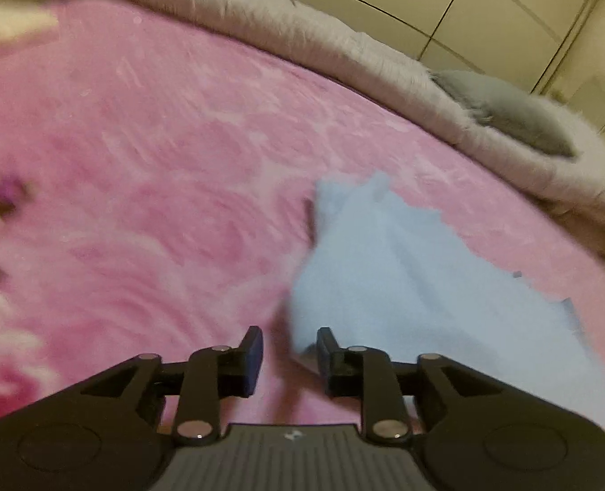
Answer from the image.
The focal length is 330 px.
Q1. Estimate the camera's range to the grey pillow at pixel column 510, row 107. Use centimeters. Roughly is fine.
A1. That's 73cm.

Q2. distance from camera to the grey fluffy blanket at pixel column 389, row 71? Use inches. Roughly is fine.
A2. Around 26in.

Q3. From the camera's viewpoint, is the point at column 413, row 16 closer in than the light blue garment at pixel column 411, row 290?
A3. Nope

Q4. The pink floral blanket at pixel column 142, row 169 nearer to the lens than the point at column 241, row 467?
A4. Nope

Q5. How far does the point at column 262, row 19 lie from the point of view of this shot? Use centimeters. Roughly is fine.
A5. About 61cm from the camera.

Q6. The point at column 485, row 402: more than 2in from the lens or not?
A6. Yep

